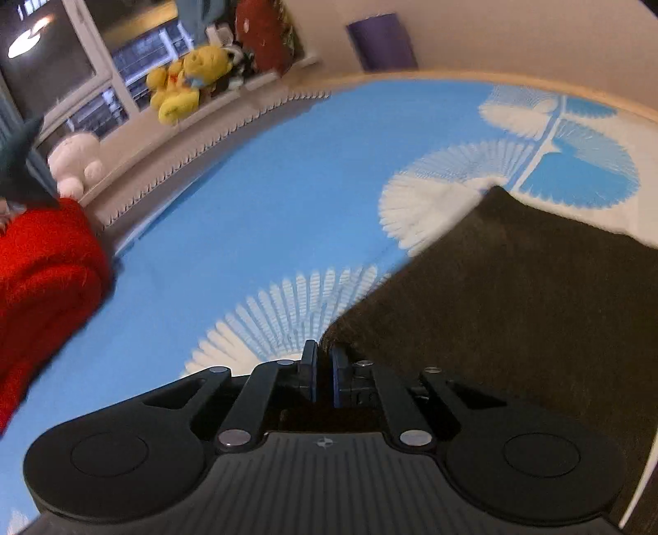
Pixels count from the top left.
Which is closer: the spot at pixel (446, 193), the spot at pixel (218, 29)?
spot at pixel (446, 193)

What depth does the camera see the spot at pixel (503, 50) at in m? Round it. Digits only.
0.64

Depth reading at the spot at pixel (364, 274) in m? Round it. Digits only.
0.29

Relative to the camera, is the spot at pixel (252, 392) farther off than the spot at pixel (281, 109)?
no

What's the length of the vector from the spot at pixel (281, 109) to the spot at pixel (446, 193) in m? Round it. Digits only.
0.81

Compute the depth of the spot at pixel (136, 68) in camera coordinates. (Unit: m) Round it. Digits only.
1.21

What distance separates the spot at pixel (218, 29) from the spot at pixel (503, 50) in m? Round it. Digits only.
1.23

